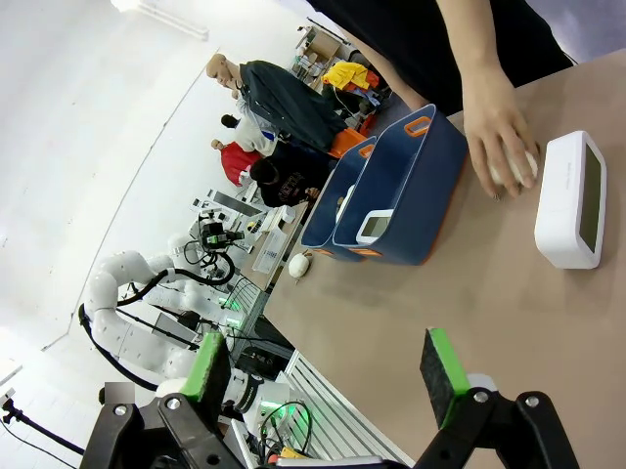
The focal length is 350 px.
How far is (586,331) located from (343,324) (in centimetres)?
48.1

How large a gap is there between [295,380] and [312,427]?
0.780 ft

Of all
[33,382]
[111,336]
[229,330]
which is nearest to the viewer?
[111,336]

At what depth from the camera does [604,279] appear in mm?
261

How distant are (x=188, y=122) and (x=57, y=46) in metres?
2.386

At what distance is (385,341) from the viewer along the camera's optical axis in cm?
54.4

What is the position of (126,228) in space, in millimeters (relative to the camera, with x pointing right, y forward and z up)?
(-2534, 4355, 176)

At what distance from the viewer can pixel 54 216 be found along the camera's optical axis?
3.839m

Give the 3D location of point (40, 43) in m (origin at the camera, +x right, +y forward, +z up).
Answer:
(-3.854, 3.343, 2.791)

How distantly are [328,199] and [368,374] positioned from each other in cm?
49.1

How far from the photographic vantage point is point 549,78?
44.0 centimetres

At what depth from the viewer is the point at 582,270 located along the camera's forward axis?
291 millimetres

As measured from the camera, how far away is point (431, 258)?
1.776 feet

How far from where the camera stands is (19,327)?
322.1 cm

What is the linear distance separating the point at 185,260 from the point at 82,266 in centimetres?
390.2

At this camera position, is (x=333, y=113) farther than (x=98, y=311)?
Yes

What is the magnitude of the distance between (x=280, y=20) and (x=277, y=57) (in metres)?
0.611

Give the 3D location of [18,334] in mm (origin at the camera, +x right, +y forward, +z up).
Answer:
(-3548, 3087, -1124)

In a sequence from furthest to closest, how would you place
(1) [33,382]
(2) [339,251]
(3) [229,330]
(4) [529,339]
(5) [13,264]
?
(5) [13,264] → (1) [33,382] → (3) [229,330] → (2) [339,251] → (4) [529,339]

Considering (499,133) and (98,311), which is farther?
(98,311)

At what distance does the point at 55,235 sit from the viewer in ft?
12.686

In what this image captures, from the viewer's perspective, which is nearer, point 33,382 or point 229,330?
point 229,330

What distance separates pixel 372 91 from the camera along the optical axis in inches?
142.07
